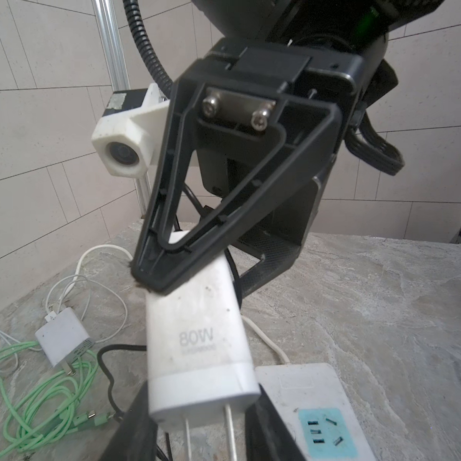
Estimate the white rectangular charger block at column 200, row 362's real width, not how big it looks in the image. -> Probably around 3.1 cm.
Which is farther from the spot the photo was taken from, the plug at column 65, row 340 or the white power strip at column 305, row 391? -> Looks like the plug.
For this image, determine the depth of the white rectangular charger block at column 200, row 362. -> Looks like 7.6 cm.
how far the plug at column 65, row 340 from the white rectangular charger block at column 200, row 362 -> I'd say 30.7 cm.
